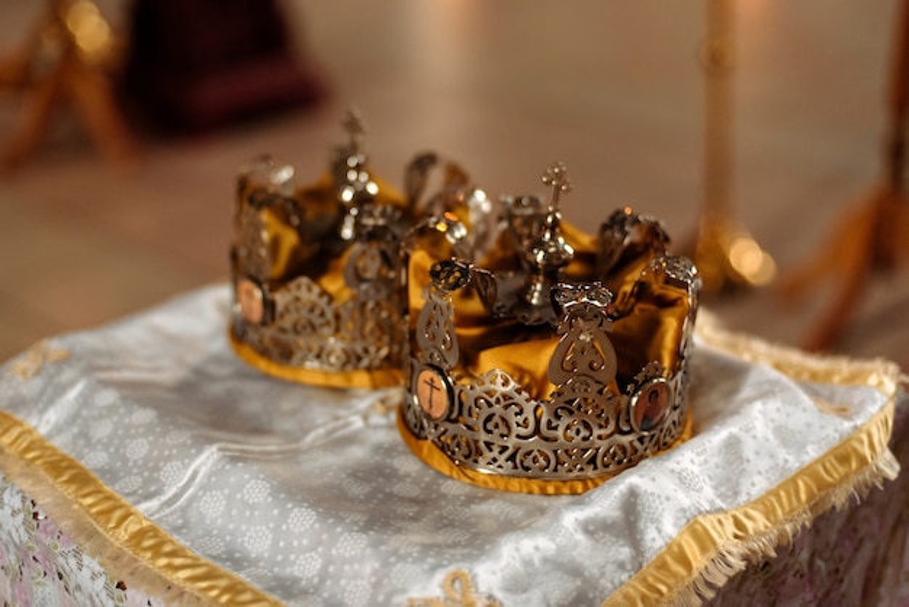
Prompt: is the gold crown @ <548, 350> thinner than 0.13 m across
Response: Nope

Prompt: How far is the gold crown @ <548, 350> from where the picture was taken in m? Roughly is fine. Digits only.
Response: 1.4

